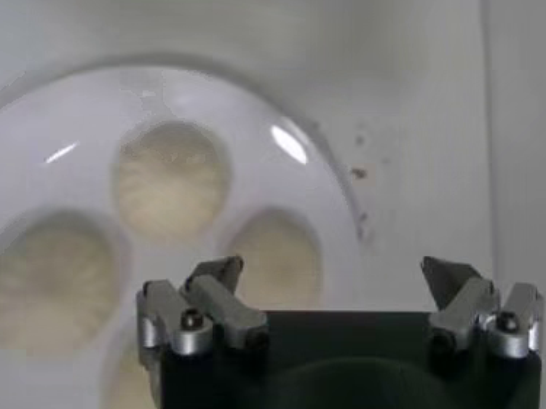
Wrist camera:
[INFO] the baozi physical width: 86 mm
